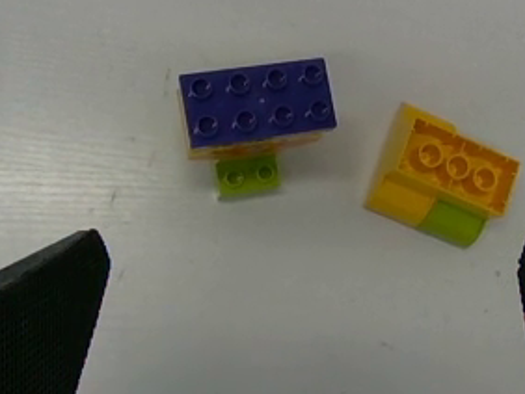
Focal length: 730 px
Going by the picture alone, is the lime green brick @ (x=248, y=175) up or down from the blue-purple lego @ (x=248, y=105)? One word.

down

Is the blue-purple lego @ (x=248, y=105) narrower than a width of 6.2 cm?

Yes

